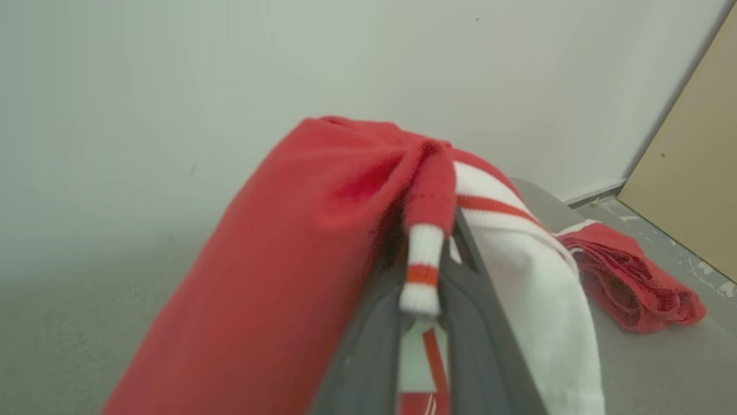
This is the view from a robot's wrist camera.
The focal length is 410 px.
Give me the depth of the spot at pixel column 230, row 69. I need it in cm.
Looks like 44 cm.

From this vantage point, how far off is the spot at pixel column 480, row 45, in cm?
It's about 60 cm away.

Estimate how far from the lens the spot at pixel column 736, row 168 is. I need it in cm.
97 cm from the camera.

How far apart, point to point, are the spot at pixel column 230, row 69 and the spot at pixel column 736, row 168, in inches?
Roughly 51 in.

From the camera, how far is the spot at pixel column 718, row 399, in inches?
Approximately 14 in.

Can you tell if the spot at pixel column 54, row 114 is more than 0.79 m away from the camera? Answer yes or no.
no

